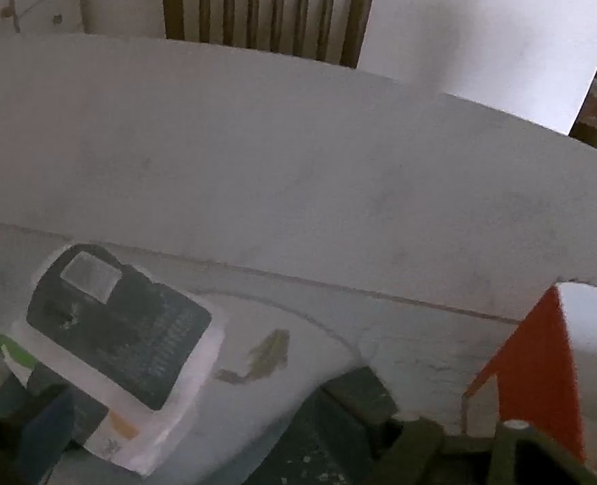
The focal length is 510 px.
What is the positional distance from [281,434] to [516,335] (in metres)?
0.132

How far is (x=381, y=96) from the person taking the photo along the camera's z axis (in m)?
0.498

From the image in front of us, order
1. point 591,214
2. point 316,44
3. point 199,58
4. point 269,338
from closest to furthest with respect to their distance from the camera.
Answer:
point 269,338 < point 591,214 < point 199,58 < point 316,44

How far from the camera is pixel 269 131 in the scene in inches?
16.99

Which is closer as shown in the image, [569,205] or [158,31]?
[569,205]

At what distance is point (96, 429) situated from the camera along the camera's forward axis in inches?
8.77

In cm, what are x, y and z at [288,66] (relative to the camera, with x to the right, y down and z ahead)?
(-0.5, -18.4, 51.4)

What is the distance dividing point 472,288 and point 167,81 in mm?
332

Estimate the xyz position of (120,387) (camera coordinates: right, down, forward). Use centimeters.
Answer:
(-8.5, 7.0, 23.0)

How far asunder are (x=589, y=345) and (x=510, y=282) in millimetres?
124

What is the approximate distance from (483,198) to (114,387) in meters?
0.330

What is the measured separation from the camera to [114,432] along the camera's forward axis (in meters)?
0.221

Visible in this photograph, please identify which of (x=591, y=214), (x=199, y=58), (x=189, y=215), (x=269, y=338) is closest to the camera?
(x=269, y=338)

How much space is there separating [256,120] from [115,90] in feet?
0.459

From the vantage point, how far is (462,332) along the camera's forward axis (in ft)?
1.050

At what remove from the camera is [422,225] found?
38.1 cm

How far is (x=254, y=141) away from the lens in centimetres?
41.9

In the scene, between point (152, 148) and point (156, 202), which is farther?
point (152, 148)

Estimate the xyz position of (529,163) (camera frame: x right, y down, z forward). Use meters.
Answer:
(0.232, -0.079, 0.468)

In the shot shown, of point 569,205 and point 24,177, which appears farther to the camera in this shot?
point 569,205

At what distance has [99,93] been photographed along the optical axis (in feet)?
1.456

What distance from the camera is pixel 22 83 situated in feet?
1.465

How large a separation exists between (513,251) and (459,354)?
4.62 inches
